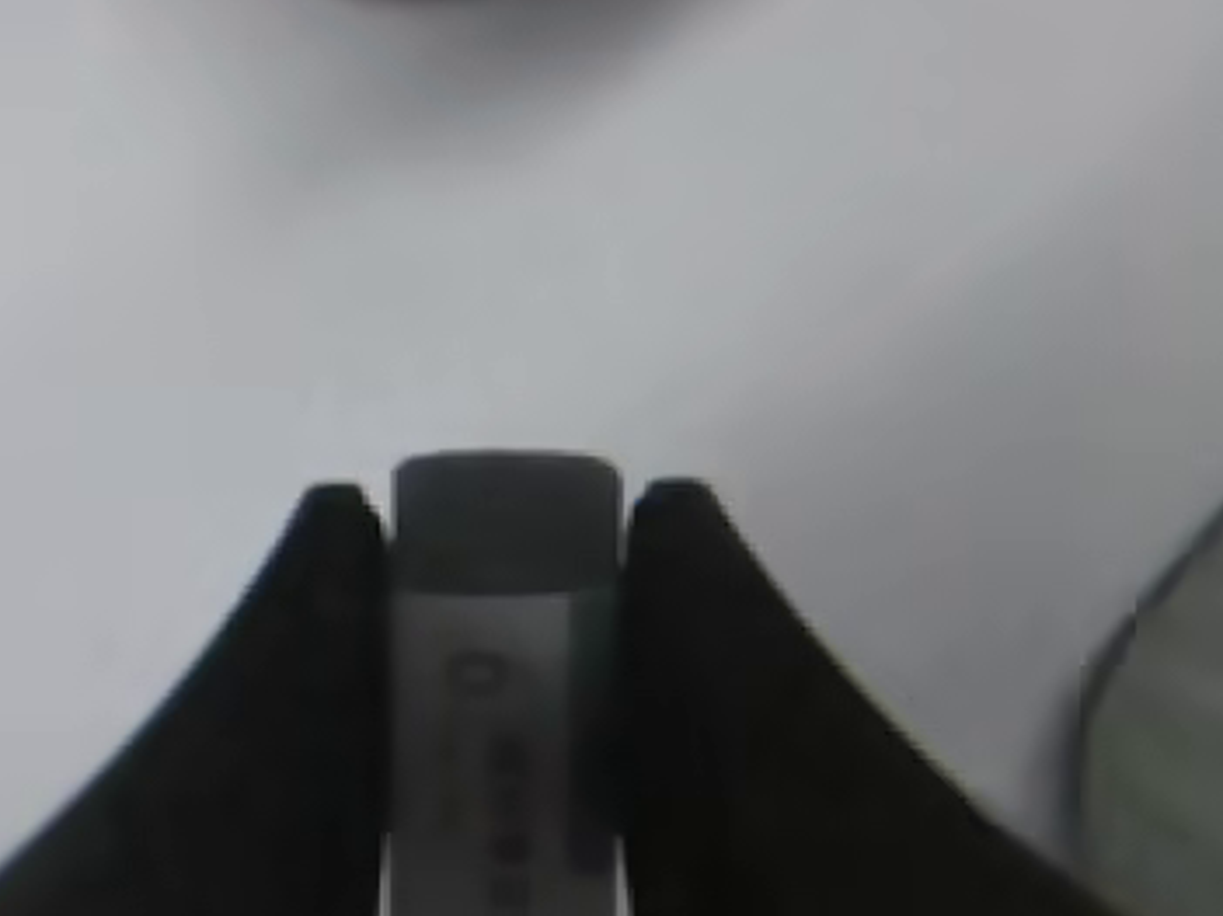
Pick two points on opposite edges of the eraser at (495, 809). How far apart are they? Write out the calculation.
Actual span ≈ 1.4 cm
Edge pixels: (392, 808), (608, 811)
Span in pixels = sqrt((608 - 392)^2 + (811 - 808)^2) = 216 px
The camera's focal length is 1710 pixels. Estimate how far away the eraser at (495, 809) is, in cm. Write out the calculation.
Distance from the camera = focal length * actual span / span in pixels = 1710 * 1.4 / 216 = 11.1 cm
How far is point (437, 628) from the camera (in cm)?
10.5
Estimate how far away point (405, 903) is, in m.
0.11
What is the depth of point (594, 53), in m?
0.23
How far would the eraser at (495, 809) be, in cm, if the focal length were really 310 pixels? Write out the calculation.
Distance from the camera = focal length * actual span / span in pixels = 310 * 1.4 / 216 = 2.0 cm
